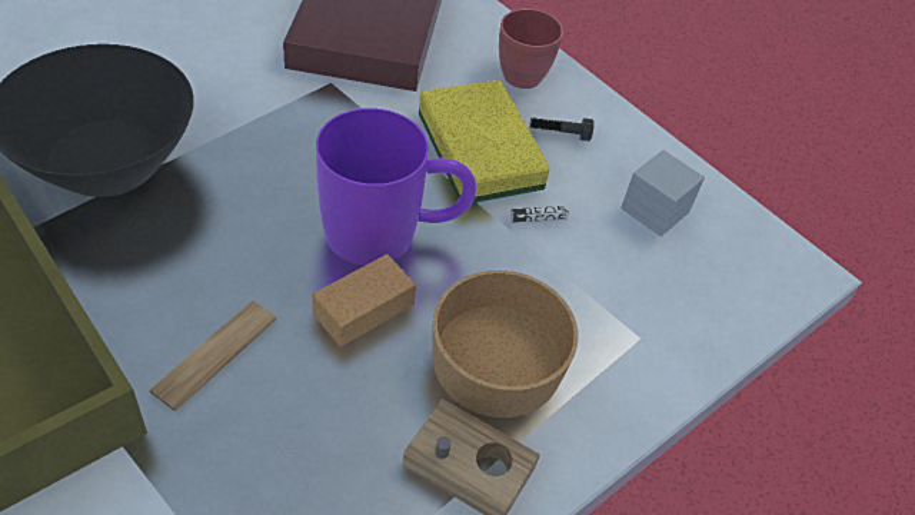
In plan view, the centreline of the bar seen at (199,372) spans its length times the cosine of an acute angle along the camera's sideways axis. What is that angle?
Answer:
roughly 55°
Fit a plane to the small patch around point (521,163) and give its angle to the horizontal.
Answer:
roughly 1°
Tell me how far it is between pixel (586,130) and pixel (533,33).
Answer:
roughly 0.116 meters
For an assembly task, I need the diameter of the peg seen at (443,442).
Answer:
roughly 0.009 meters
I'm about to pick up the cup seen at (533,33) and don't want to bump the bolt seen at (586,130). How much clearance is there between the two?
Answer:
roughly 0.045 meters
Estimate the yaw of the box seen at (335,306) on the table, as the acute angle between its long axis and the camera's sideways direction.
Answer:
roughly 39°
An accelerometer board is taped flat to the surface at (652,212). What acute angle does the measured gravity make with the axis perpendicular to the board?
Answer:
roughly 90°
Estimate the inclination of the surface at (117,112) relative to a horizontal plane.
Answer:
roughly 54°
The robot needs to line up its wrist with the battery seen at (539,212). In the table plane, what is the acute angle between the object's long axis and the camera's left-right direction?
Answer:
roughly 10°
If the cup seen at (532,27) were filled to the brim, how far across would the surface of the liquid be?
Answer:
roughly 0.051 meters
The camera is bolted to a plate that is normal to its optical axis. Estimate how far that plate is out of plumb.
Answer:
roughly 50°
